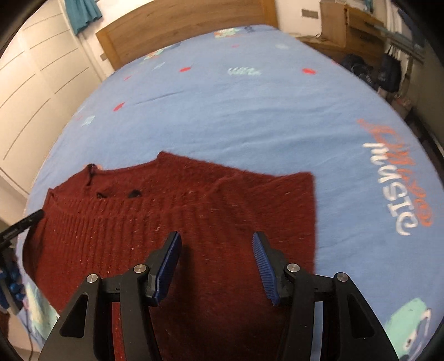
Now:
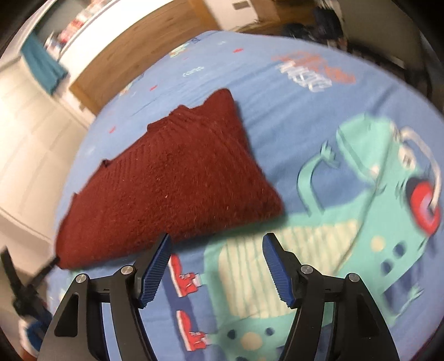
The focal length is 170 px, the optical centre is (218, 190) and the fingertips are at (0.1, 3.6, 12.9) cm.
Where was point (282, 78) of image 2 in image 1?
[371, 177]
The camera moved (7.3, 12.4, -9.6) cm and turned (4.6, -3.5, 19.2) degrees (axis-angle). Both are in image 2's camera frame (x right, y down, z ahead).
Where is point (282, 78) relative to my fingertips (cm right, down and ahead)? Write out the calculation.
In image 1: (371, 177)
Lens distortion: too large to triangulate
Estimated depth ≈ 22.5 cm
Right of the camera ≈ 10.7 cm
Down from the camera ≈ -18.9 cm
From the fingertips = (right, down, depth) - fingertips = (10.7, -18.9, 22.5) - (0.1, 3.6, 12.9) = (10.6, -22.5, 9.6) cm
Between the fingers? no
